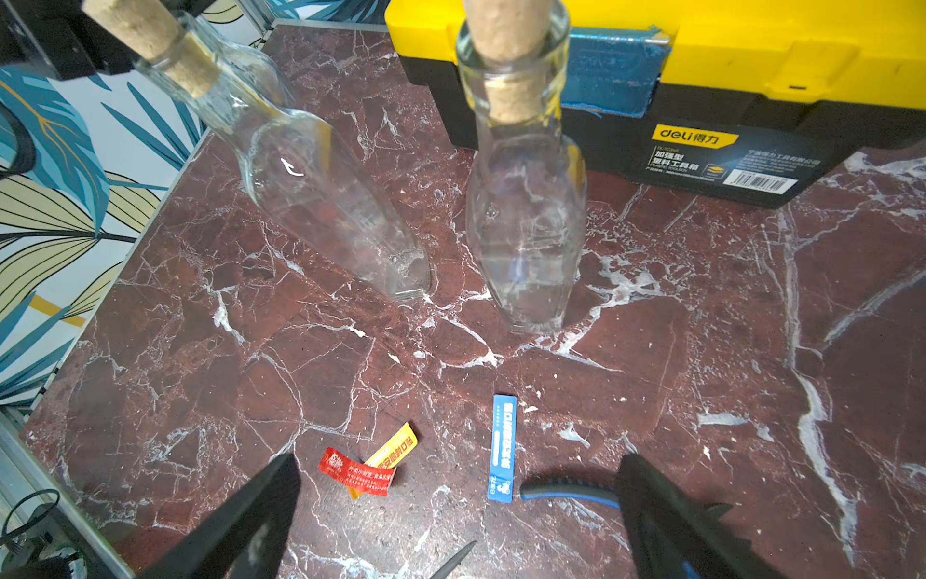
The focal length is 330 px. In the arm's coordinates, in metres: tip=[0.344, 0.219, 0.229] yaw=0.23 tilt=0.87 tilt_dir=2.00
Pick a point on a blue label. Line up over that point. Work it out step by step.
Blue label: at (506, 403)
Going straight down, the gripper lands at: (509, 441)
Error right in the picture ≈ 0.000 m
Error up in the picture ≈ 0.029 m
Picture right, in the arm's axes = (cos(yaw), sin(yaw)) = (cos(0.23), sin(0.23)) = (0.974, 0.228)
Picture up, in the arm's axes = (-sin(yaw), cos(yaw)) = (-0.228, 0.974)
Move = error right · picture right + error up · picture up = 0.000 · (0.974, 0.228) + 0.029 · (-0.228, 0.974) = (-0.007, 0.028) m
Target = tip + move = (0.344, 0.219) + (-0.007, 0.028) = (0.337, 0.247) m
Distance to move = √((-0.007)² + 0.028²) = 0.029 m
Lined up before the move (within 0.02 m)? 0.029 ≥ 0.02, so no
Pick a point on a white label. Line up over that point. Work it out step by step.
White label: at (747, 179)
Going straight down, the gripper lands at: (509, 441)
Error right in the picture ≈ 0.208 m
Error up in the picture ≈ 0.188 m
Picture right, in the arm's axes = (cos(yaw), sin(yaw)) = (cos(0.23), sin(0.23)) = (0.974, 0.228)
Picture up, in the arm's axes = (-sin(yaw), cos(yaw)) = (-0.228, 0.974)
Move = error right · picture right + error up · picture up = 0.208 · (0.974, 0.228) + 0.188 · (-0.228, 0.974) = (0.160, 0.231) m
Target = tip + move = (0.344, 0.219) + (0.160, 0.231) = (0.504, 0.450) m
Distance to move = √(0.160² + 0.231²) = 0.281 m
Lined up before the move (within 0.02 m)? 0.281 ≥ 0.02, so no
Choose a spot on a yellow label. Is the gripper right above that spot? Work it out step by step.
Yellow label: at (683, 135)
Going straight down, the gripper lands at: (509, 441)
Error right in the picture ≈ 0.153 m
Error up in the picture ≈ 0.211 m
Picture right, in the arm's axes = (cos(yaw), sin(yaw)) = (cos(0.23), sin(0.23)) = (0.974, 0.228)
Picture up, in the arm's axes = (-sin(yaw), cos(yaw)) = (-0.228, 0.974)
Move = error right · picture right + error up · picture up = 0.153 · (0.974, 0.228) + 0.211 · (-0.228, 0.974) = (0.101, 0.240) m
Target = tip + move = (0.344, 0.219) + (0.101, 0.240) = (0.445, 0.459) m
Distance to move = √(0.101² + 0.240²) = 0.260 m
Lined up (within 0.02 m)? 0.260 ≥ 0.02, so no
